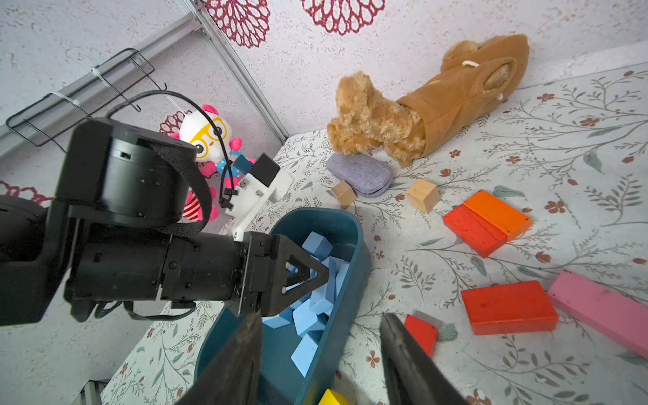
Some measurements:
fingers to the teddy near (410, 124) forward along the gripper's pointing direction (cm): 27
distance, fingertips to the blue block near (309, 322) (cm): 19
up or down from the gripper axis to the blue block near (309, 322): down
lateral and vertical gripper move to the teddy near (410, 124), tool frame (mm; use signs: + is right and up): [124, 32]
